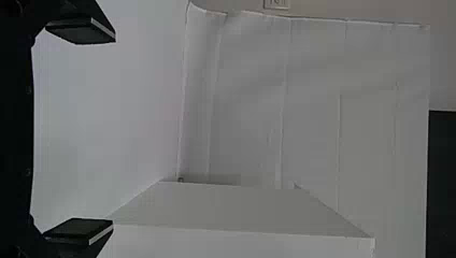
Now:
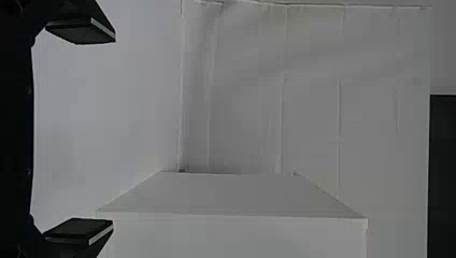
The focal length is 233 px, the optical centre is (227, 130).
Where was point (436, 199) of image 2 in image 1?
[434, 215]
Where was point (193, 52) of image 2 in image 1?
[196, 60]
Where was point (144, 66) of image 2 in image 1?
[149, 74]
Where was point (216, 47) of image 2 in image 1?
[219, 57]
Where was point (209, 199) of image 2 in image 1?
[212, 212]
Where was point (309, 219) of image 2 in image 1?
[315, 238]
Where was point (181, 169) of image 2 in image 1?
[180, 177]
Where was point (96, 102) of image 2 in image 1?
[101, 111]
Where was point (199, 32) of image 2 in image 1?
[203, 41]
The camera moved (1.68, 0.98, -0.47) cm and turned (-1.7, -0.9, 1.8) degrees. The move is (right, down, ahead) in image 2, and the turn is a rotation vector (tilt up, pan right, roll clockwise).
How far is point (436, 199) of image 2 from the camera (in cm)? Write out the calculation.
In image 1: (434, 215)
Lens distortion: small
With the camera's turn undone = (434, 215) rotated by (1.7, 0.9, -1.8) degrees = (441, 202)
Parallax in x = 441 - 436 = 5 px, too small to triangulate
Estimated depth ≈ 93.2 cm
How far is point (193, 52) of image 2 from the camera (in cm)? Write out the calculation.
In image 1: (196, 60)
Lens distortion: small
With the camera's turn undone = (196, 60) rotated by (1.7, 0.9, -1.8) degrees = (197, 54)
Parallax in x = 197 - 193 = 4 px, too small to triangulate
Estimated depth ≈ 92.1 cm
